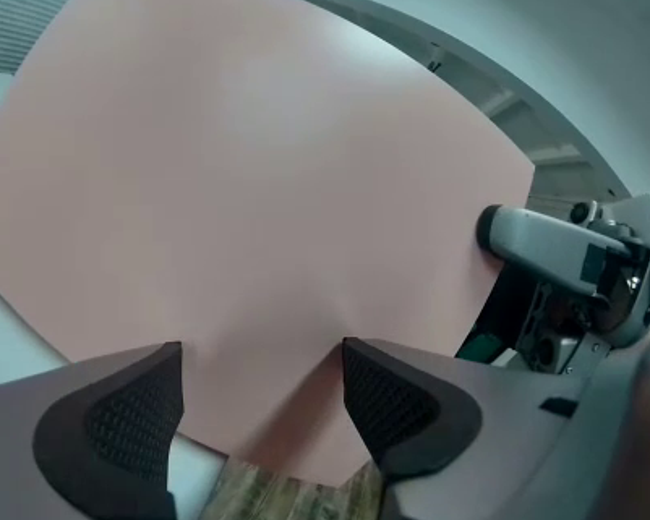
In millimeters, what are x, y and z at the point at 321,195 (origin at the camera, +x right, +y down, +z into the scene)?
(-1, -28, 105)

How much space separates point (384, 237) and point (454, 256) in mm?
39

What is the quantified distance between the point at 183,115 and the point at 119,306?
0.290 feet

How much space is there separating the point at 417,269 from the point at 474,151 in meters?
0.074

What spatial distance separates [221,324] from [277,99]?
0.104 metres

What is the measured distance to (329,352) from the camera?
0.338ft

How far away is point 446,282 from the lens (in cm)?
12.0

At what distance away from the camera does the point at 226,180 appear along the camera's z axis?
0.294 ft

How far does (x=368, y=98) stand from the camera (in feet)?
0.353

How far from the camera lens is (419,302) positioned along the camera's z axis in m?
0.117

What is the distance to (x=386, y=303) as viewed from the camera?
0.113 m

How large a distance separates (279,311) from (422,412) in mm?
61

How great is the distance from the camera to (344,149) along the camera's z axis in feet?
0.347

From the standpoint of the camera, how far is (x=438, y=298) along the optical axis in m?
0.119

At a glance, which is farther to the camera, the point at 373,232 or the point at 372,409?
the point at 373,232

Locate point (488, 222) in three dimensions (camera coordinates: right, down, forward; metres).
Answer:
(0.082, -0.016, 0.116)

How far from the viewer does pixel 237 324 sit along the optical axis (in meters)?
0.095

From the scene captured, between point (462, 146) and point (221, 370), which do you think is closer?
point (221, 370)

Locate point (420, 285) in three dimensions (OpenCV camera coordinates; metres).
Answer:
(0.045, 0.012, 0.116)

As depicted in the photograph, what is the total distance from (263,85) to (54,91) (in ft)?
0.383

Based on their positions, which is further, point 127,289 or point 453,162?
point 453,162
